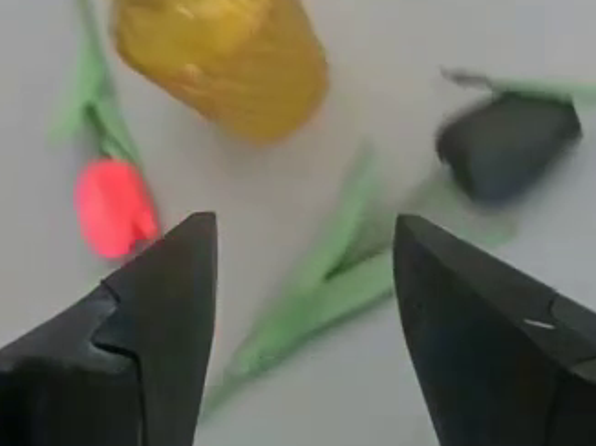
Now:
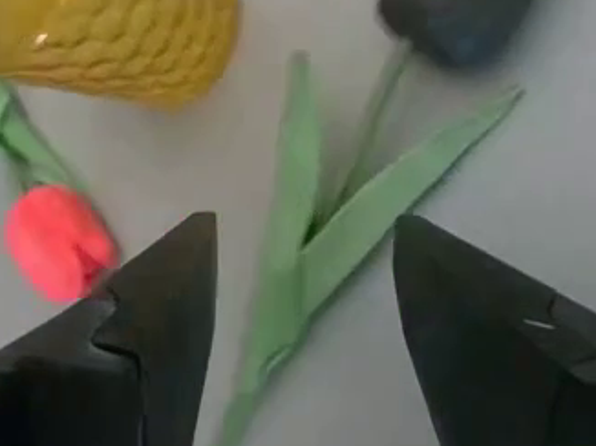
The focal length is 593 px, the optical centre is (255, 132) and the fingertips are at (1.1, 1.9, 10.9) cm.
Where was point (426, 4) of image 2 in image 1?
[473, 149]
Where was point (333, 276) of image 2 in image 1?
[342, 307]
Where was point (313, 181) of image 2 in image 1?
[347, 237]
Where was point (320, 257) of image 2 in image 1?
[337, 292]
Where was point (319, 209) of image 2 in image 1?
[345, 257]
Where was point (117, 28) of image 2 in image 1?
[247, 76]
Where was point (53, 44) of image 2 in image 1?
[201, 72]
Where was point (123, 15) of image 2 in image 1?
[254, 69]
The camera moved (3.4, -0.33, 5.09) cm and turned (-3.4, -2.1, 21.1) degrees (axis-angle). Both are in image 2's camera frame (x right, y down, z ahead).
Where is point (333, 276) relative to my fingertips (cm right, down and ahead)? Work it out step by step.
Match in image 1: (342, 307)
Lens distortion: small
Without the rotation = (342, 307) rotated by (3.4, 2.1, -21.1) degrees = (413, 225)
Disparity in x = 413 - 333 = 80 px
Pixels from centre = 413 - 255 = 158 px
Depth = (focal length × move right - pixels from centre × move ahead) / disparity = (593 × 3.4 - 158 × 5.09) / 80 = (2016.2 - 804.22) / 80 = 1211.98 / 80 = 15.1 cm
Right of the camera = (x - centre x) × depth / focal length = (333 - 255) × 15.1 / 593 = 2.0 cm
Down from the camera = (y - centre y) × depth / focal length = (276 - 132) × 15.1 / 593 = 3.7 cm
Offset = (right, down, depth) - fingertips = (2.0, 3.7, 15.1) - (1.1, 1.9, 10.9) = (0.9, 1.8, 4.2) cm
Between the fingers? no
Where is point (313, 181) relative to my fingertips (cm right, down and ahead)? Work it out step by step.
Match in image 1: (347, 237)
Lens distortion: small
Without the rotation = (347, 237) rotated by (3.4, 2.1, -21.1) degrees = (394, 158)
Disparity in x = 394 - 313 = 81 px
Pixels from centre = 394 - 255 = 139 px
Depth = (focal length × move right - pixels from centre × move ahead) / disparity = (593 × 3.4 - 139 × 5.09) / 81 = (2016.2 - 707.51) / 81 = 1308.69 / 81 = 16.2 cm
Right of the camera = (x - centre x) × depth / focal length = (313 - 255) × 16.2 / 593 = 1.6 cm
Down from the camera = (y - centre y) × depth / focal length = (181 - 132) × 16.2 / 593 = 1.3 cm
Offset = (right, down, depth) - fingertips = (1.6, 1.3, 16.2) - (1.1, 1.9, 10.9) = (0.5, -0.6, 5.3) cm
Between the fingers? no
